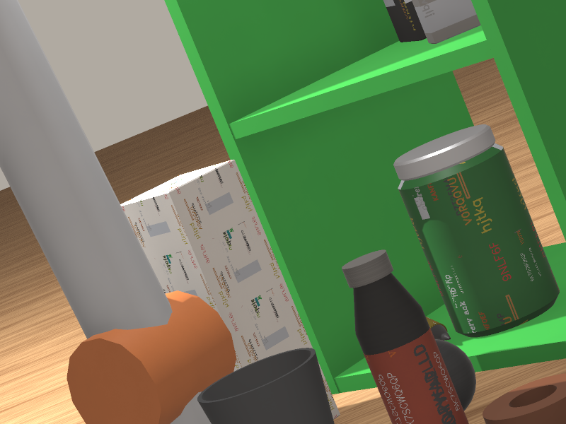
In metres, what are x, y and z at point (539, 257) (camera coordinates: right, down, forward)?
(0.192, 0.034, 1.381)

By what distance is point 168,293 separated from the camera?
52.18 inches

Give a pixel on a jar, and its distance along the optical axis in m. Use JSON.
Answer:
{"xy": [476, 232], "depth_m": 1.358}

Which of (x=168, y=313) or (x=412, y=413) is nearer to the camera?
(x=412, y=413)

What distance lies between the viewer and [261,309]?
1347mm

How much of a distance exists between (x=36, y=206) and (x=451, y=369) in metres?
0.304

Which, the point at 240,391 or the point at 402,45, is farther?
the point at 402,45

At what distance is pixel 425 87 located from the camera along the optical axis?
158.2cm

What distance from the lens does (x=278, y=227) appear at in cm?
143.6

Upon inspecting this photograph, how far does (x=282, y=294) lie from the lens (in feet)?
4.471

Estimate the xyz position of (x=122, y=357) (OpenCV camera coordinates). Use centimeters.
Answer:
(-10.9, 9.9, 124.9)

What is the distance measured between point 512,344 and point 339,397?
17.0 centimetres

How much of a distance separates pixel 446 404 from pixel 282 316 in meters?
0.237

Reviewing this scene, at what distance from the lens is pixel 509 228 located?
1.365 m

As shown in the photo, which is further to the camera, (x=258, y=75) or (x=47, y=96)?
(x=258, y=75)

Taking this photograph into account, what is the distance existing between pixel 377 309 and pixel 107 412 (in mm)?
238

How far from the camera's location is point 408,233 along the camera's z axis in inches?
60.44

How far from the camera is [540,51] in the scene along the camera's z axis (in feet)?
4.078
